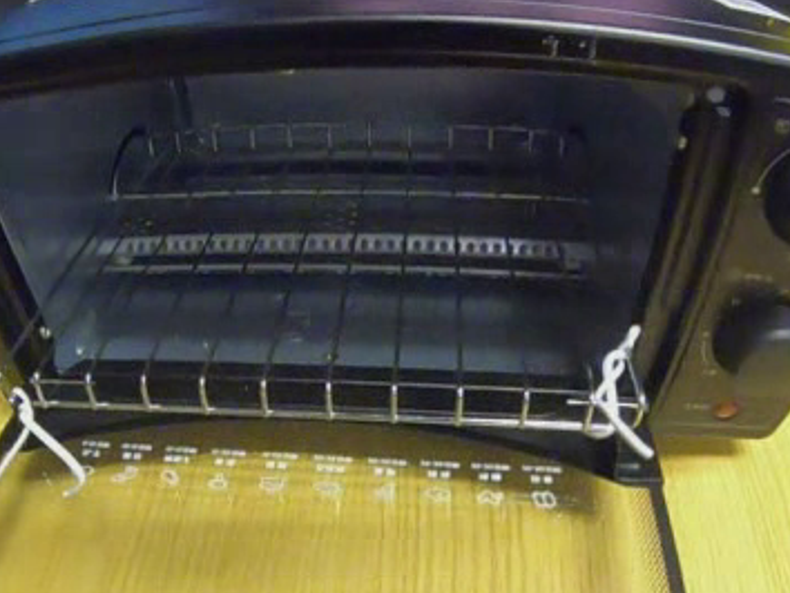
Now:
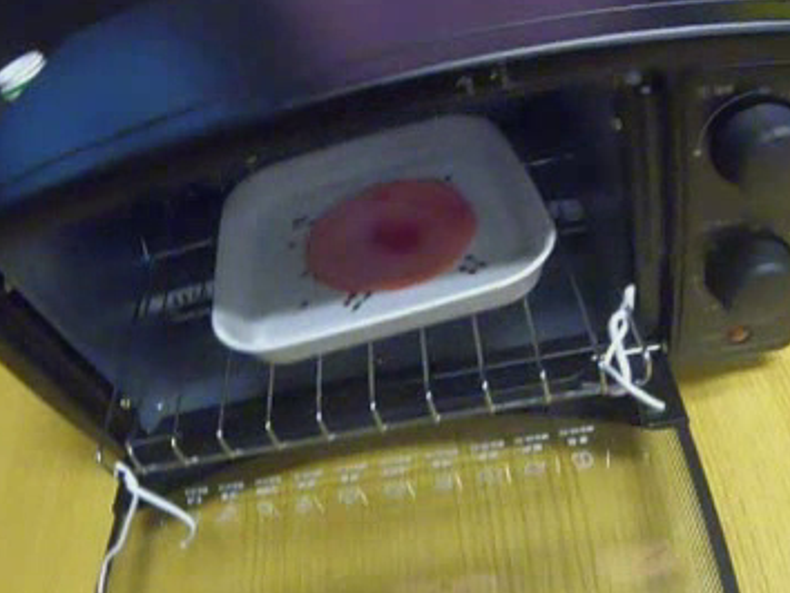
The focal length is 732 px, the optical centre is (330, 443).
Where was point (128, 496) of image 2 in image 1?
[18, 429]
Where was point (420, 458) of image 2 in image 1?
[360, 461]
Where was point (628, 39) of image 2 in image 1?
[718, 49]
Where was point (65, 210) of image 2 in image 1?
[79, 70]
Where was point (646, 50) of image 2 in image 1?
[733, 66]
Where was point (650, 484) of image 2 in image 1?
[605, 544]
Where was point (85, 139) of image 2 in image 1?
[128, 13]
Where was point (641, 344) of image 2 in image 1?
[627, 394]
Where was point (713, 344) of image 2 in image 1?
[695, 415]
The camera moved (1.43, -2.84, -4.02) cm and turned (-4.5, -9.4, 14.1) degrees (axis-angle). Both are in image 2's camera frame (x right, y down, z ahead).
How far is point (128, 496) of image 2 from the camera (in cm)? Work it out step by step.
In image 1: (18, 429)
Lens distortion: too large to triangulate
Depth by eye ≈ 34.1 cm
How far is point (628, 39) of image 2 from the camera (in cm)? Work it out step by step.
In image 1: (718, 49)
Lens distortion: too large to triangulate
Depth by eye ≈ 15.7 cm
